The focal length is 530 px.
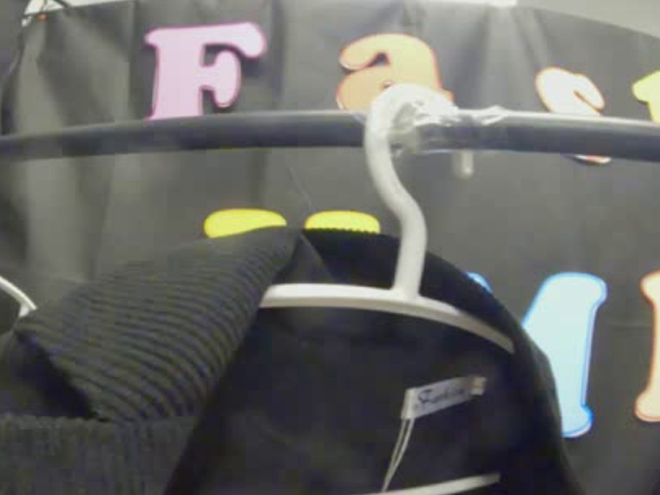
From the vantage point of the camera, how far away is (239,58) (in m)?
1.097

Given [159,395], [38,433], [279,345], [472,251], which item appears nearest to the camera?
[38,433]

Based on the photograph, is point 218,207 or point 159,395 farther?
point 218,207

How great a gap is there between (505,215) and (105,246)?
0.822 meters

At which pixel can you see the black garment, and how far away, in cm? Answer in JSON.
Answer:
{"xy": [63, 476], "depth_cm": 7.8}

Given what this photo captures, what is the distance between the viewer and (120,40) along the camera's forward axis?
1116 mm

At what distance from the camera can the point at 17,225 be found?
1.001 meters

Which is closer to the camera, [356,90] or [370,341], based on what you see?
[370,341]

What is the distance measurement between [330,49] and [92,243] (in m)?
0.716

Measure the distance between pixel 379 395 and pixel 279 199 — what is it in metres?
0.795

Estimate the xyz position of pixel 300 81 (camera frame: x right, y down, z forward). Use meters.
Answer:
(-0.039, -0.398, 1.090)

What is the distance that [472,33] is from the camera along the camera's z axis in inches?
44.21

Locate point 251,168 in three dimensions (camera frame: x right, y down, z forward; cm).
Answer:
(-15.0, -17.5, 101.0)

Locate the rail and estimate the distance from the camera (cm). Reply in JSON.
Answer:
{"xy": [259, 133], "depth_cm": 23.7}

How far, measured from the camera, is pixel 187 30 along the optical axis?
3.637 feet

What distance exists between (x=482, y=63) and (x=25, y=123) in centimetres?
113.0

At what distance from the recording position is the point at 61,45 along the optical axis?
1126 millimetres

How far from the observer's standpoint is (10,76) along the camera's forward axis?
1093mm

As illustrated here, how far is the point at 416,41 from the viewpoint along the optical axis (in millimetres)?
1110
